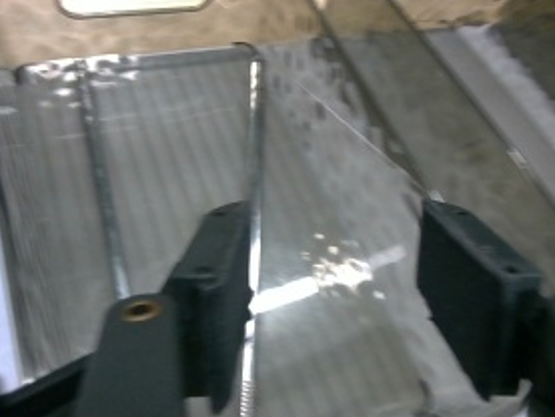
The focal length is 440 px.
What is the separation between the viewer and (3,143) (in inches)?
6.56

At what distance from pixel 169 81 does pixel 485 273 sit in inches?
9.67

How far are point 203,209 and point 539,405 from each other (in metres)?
0.191

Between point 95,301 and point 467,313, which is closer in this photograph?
point 467,313

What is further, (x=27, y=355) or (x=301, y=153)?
(x=301, y=153)

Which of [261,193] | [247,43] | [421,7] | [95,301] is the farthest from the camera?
[421,7]

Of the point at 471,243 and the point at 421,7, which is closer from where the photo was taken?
the point at 471,243

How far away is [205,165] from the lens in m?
0.250

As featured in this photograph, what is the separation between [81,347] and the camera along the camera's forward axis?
0.622 ft

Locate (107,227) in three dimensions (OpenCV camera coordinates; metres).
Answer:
(-0.084, 0.009, 0.219)

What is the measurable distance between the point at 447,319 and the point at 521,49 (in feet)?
1.088

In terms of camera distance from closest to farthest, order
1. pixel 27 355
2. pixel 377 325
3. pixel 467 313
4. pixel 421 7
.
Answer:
pixel 467 313, pixel 27 355, pixel 377 325, pixel 421 7

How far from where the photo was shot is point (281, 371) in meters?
0.200

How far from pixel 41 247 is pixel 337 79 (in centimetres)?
15.8

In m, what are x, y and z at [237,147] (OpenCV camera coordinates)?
(-0.023, -0.036, 0.260)

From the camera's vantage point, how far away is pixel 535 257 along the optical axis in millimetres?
203

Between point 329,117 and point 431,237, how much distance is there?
15.5 centimetres

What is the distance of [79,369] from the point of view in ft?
0.217

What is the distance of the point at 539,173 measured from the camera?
309 mm

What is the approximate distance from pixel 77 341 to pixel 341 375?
0.390ft

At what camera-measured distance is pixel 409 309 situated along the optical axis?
8.36 inches

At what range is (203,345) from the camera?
7.4 centimetres

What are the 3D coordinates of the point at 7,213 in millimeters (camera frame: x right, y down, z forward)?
(-83, 2, 138)
